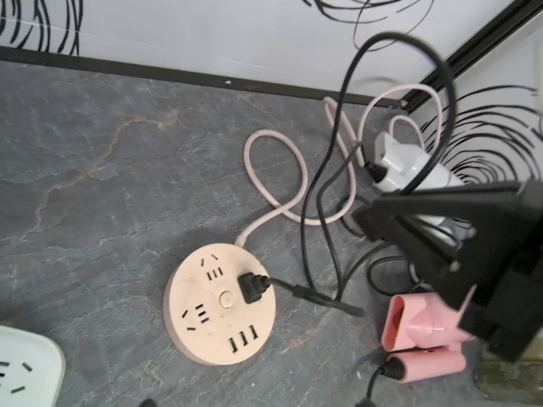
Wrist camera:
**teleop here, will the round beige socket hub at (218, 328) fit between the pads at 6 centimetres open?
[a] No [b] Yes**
[a] No

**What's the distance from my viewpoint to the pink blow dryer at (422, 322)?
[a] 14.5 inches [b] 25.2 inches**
[a] 14.5 inches

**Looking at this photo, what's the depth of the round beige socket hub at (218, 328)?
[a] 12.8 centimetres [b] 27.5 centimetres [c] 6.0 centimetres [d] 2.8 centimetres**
[b] 27.5 centimetres

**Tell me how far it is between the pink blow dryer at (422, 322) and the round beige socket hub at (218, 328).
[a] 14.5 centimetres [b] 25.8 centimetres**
[b] 25.8 centimetres

